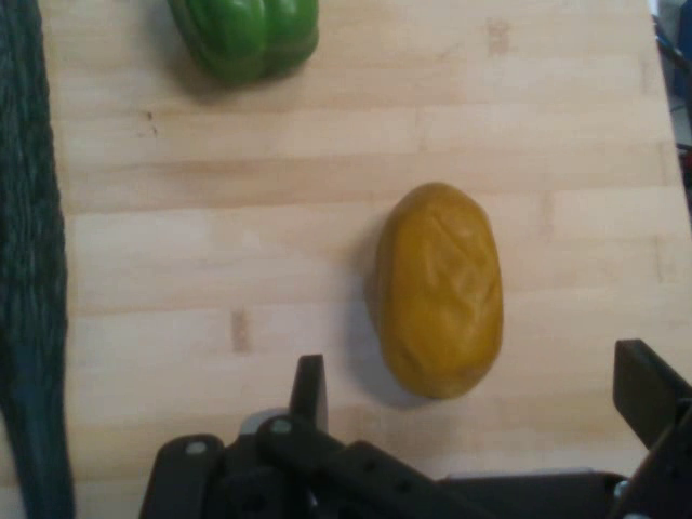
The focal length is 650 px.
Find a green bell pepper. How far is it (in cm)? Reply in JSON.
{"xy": [245, 35], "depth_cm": 28.3}
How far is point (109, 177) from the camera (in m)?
0.313
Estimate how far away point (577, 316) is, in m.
0.316
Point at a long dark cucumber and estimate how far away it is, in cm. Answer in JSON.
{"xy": [28, 270], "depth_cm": 28.5}
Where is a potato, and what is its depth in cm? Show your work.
Position in the image: (441, 287)
Edge pixels: (437, 183), (437, 398)
Size in the image = 398 - 183 = 215 px
Real size ≈ 9.1 cm
Distance = focal length · real size / size in the image = 650 · 9.1 / 215 = 27.5 cm
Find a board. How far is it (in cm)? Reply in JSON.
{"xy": [216, 216], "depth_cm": 31.3}
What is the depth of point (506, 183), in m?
0.327
